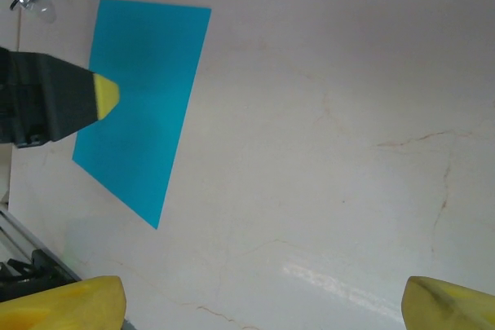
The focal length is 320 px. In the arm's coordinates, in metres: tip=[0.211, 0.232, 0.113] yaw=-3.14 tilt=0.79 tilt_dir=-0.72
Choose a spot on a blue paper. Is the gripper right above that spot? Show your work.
Blue paper: pixel (148, 44)
Spot straight below the gripper: (375, 243)
Error right in the picture ≈ -0.213 m
Error up in the picture ≈ 0.165 m
Picture right, in the arm's axes = (cos(yaw), sin(yaw)) = (cos(-3.14), sin(-3.14)) = (-1.000, -0.002)
Picture up, in the arm's axes = (-sin(yaw), cos(yaw)) = (0.002, -1.000)
Move = error right × picture right + error up × picture up = -0.213 × (-1.000, -0.002) + 0.165 × (0.002, -1.000) = (0.213, -0.165) m
Target = tip + move = (0.211, 0.232) + (0.213, -0.165) = (0.424, 0.067) m
Distance to move = √(0.213² + (-0.165)²) = 0.269 m
Lined up (within 0.02 m)? 0.269 ≥ 0.02, so no
